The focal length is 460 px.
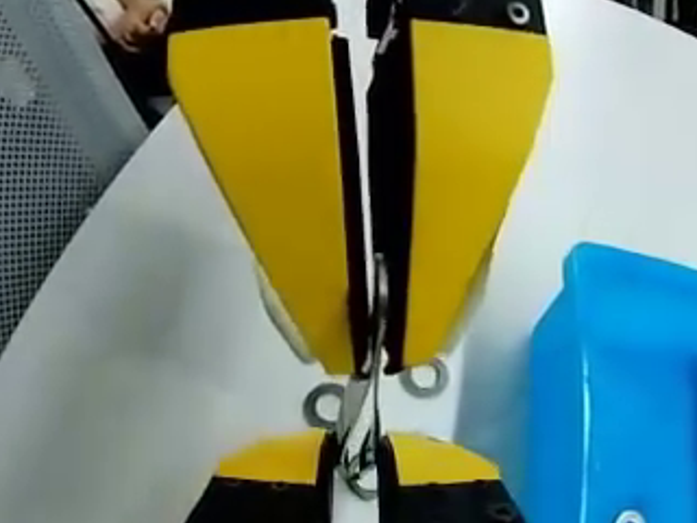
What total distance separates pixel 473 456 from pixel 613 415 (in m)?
0.112

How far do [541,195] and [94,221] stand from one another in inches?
9.54

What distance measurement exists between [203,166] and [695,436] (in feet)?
0.931

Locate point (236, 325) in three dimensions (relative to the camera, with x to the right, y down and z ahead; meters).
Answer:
(-0.046, 0.026, 0.182)

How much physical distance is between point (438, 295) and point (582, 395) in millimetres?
95

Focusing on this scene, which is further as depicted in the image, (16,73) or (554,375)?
(16,73)

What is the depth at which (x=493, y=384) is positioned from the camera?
0.176 m

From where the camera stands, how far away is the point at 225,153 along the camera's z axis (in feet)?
0.169

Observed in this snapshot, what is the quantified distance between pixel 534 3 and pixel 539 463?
145 millimetres

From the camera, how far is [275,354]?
6.96 inches

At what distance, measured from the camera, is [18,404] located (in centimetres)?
14.7

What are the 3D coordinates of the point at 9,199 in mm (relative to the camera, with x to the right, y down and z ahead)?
(-171, -28, 185)

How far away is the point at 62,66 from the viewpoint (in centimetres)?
19.4

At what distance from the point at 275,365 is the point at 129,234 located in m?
0.097

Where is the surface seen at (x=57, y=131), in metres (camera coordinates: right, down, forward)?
(-0.156, -0.066, 0.203)

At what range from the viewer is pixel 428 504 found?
0.076 meters

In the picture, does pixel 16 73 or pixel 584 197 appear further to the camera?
pixel 584 197

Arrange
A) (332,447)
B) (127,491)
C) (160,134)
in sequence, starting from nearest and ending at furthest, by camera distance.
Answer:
(332,447) < (127,491) < (160,134)

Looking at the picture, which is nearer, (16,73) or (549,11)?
(16,73)

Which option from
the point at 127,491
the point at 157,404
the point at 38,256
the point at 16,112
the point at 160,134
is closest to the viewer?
the point at 127,491

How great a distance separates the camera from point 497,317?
0.195 m

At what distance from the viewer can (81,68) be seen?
0.204 meters

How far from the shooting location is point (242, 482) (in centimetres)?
8.2
